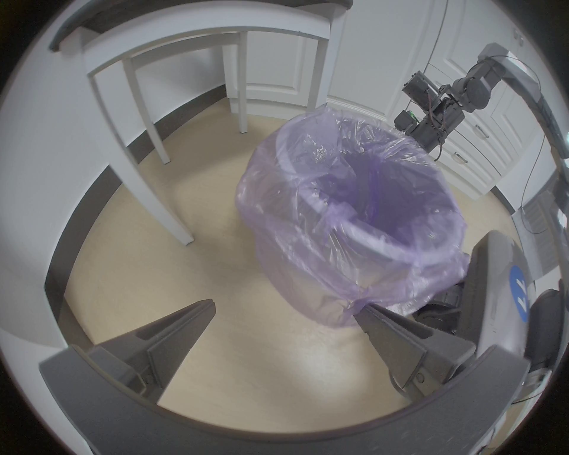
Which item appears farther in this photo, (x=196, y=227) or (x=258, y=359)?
(x=196, y=227)

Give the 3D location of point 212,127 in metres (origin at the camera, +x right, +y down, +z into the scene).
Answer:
(-0.313, -0.444, 0.567)

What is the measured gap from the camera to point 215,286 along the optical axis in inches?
11.04

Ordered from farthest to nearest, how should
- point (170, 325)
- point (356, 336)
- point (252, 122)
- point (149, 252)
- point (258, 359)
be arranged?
point (252, 122), point (149, 252), point (356, 336), point (258, 359), point (170, 325)

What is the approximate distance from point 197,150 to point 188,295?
489mm

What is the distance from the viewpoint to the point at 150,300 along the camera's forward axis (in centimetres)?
24.5

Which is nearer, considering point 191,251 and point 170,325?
point 170,325

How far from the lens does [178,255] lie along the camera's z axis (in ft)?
0.99

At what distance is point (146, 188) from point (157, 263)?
20.4 cm

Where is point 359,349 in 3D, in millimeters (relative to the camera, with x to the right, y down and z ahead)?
(149, 241, 235)

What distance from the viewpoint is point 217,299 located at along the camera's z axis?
0.880 feet

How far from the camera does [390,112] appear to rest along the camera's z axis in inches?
17.90

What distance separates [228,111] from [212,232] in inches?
28.12

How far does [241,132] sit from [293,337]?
687mm

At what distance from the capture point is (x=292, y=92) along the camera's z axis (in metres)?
0.52

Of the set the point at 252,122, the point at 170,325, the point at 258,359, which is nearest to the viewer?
the point at 170,325

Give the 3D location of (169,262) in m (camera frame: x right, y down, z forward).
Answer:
(-0.255, 0.076, 0.291)

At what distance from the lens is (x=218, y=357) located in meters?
0.21

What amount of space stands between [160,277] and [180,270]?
0.05 metres

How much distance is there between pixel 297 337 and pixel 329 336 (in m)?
0.06

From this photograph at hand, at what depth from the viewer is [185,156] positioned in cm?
46.3

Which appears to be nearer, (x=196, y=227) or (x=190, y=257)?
(x=190, y=257)

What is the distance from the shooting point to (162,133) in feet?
1.62
